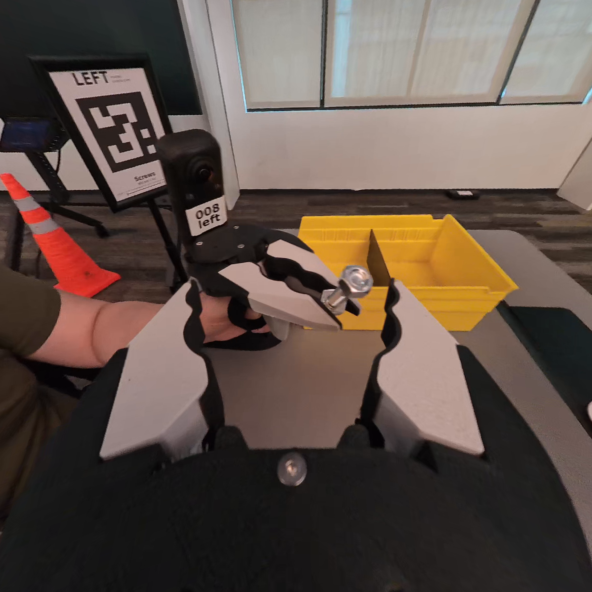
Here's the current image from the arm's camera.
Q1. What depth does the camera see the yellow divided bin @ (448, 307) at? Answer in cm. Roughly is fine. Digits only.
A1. 35

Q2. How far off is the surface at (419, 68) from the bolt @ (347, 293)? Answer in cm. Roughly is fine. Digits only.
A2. 293

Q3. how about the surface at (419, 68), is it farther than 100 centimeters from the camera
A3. Yes.

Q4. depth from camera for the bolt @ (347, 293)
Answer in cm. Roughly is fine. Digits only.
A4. 14

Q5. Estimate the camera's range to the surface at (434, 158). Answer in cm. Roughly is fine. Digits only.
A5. 247

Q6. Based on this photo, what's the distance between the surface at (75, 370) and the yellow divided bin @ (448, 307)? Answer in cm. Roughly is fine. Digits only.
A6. 59

